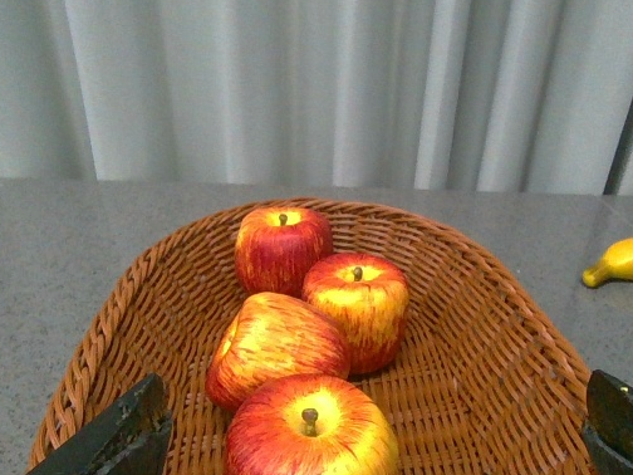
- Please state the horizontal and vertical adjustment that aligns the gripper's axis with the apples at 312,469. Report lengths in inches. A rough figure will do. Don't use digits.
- left: zero inches, down: three inches
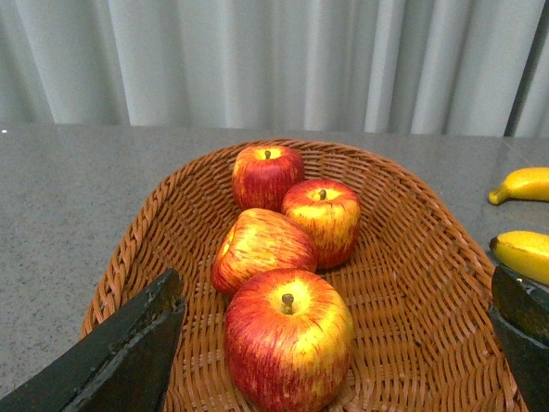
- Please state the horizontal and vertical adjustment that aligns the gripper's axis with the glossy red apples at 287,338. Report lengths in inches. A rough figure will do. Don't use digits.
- left: one inch, down: three inches
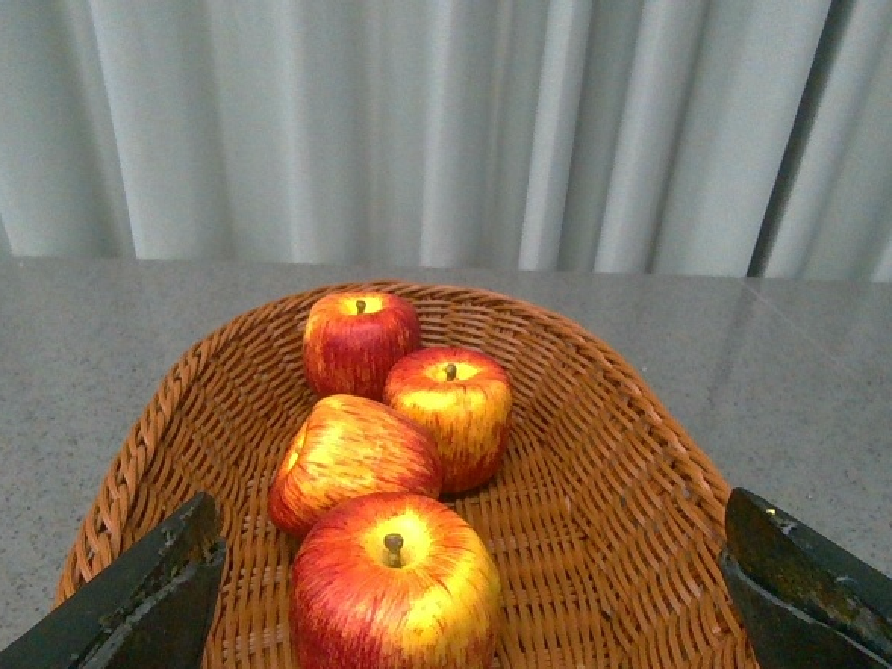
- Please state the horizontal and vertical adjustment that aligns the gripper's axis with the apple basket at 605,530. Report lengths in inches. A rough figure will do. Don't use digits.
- right: three inches, down: five inches
